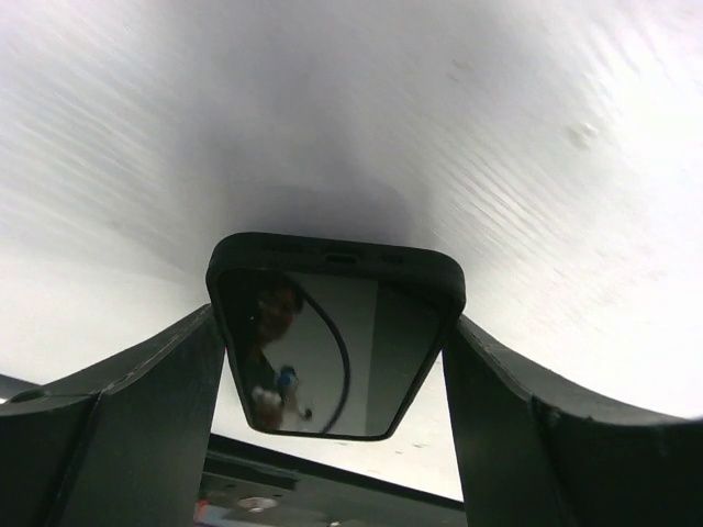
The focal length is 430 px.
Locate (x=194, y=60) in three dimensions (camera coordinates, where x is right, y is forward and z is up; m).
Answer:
(-0.036, 0.101, 0.049)

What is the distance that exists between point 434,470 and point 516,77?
292 millimetres

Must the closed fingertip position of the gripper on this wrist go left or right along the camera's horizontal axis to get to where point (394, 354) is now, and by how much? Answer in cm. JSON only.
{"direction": "right", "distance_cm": 2.1}

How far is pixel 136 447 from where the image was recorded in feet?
0.28

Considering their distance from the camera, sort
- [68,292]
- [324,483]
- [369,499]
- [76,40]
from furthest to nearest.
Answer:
[369,499] > [324,483] > [68,292] > [76,40]

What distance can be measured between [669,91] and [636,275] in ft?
0.25

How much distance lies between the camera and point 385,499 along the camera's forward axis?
362 millimetres

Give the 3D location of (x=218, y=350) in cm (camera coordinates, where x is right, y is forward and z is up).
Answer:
(-4.1, 13.5, -2.6)

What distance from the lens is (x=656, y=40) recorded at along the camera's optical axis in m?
0.10

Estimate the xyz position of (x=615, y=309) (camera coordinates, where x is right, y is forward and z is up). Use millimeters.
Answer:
(111, 179, -17)

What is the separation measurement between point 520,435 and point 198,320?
0.298 feet

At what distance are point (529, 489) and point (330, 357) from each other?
0.09 m

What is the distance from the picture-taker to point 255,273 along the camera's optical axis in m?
0.12

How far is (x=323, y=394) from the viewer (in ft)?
0.58

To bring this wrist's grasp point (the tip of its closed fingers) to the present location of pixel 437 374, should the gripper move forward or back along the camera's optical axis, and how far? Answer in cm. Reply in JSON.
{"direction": "forward", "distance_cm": 6.3}

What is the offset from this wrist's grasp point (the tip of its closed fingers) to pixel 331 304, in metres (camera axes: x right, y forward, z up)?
(0.000, -0.020, 0.006)

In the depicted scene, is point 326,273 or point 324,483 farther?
point 324,483

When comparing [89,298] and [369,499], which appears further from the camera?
[369,499]

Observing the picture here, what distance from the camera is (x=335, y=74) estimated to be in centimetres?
10.4

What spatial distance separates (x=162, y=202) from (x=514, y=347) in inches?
6.28

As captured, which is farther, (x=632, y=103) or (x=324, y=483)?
(x=324, y=483)

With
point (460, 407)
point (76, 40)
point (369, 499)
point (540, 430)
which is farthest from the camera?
point (369, 499)

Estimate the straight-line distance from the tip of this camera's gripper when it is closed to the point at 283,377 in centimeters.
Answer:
3.6

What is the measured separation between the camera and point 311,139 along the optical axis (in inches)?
4.61

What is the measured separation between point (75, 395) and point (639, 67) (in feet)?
0.47

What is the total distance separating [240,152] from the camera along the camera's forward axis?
4.68 inches

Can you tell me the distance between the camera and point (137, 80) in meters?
0.10
